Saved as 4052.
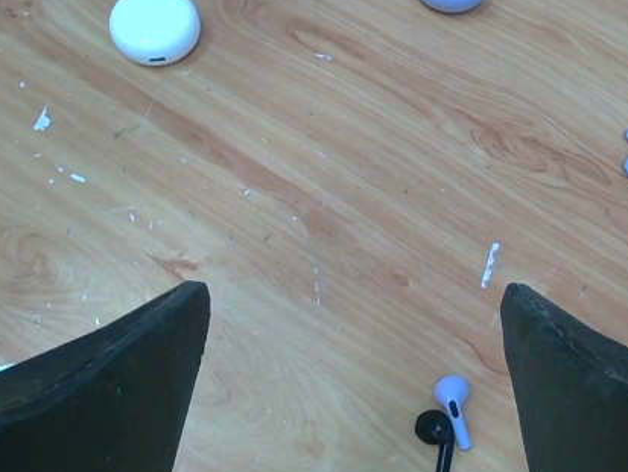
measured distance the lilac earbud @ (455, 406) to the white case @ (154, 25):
10.2 inches
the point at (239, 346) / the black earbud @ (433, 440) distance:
4.0 inches
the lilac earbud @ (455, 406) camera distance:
10.3 inches
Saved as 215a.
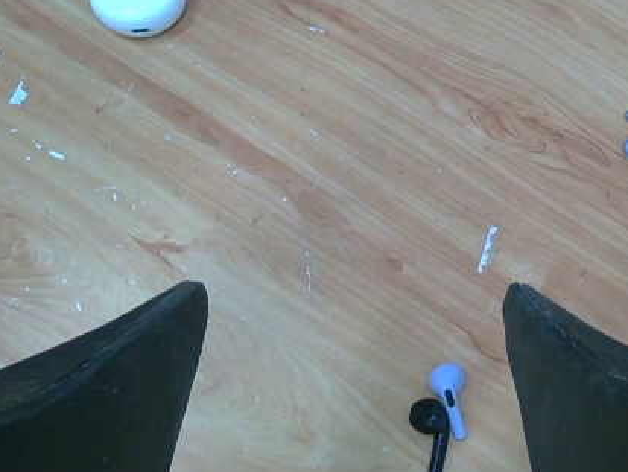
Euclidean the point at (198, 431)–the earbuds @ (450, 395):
4.3 inches
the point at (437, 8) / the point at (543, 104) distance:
3.4 inches
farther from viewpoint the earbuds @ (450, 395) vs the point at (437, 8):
The point at (437, 8)
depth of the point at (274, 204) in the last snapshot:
11.8 inches
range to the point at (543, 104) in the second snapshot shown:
12.6 inches
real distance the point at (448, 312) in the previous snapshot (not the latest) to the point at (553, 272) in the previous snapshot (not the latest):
2.4 inches
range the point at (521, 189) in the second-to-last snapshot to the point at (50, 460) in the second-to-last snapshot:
11.1 inches
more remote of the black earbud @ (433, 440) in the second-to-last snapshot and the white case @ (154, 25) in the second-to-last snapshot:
The white case
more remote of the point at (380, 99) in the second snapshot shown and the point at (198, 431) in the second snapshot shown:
The point at (380, 99) in the second snapshot shown
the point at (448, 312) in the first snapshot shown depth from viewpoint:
11.5 inches
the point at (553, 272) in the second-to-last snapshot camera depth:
11.7 inches
